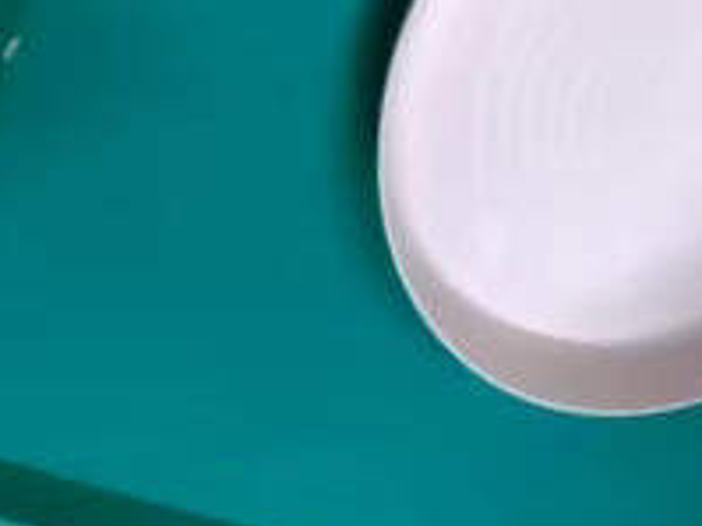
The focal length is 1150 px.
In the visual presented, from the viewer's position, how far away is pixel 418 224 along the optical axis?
0.34m

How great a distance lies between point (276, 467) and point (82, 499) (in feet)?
0.20

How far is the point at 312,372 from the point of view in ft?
1.16

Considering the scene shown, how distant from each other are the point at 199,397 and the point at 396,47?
4.63 inches

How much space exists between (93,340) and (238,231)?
0.170 feet

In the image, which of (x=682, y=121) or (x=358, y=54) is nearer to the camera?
(x=358, y=54)

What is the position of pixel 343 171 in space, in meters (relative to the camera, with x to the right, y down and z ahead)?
(-0.003, -0.026, 0.330)

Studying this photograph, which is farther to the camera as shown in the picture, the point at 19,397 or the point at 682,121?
the point at 682,121

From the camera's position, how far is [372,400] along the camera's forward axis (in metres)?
0.36

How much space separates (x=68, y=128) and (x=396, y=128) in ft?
0.29

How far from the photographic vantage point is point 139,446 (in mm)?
342

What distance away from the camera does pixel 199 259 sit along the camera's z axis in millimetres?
324

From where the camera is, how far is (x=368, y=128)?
327mm

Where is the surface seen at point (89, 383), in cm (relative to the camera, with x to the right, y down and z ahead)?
(-7.6, 3.5, 32.8)

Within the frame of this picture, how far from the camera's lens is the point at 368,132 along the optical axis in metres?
0.33

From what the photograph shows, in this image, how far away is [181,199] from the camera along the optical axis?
0.32 m

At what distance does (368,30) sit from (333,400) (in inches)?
4.51

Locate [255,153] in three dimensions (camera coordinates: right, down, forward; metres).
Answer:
(-0.027, -0.030, 0.317)

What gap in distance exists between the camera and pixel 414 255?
0.34 meters

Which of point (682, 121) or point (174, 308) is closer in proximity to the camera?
point (174, 308)

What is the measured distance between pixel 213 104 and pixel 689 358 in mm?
181
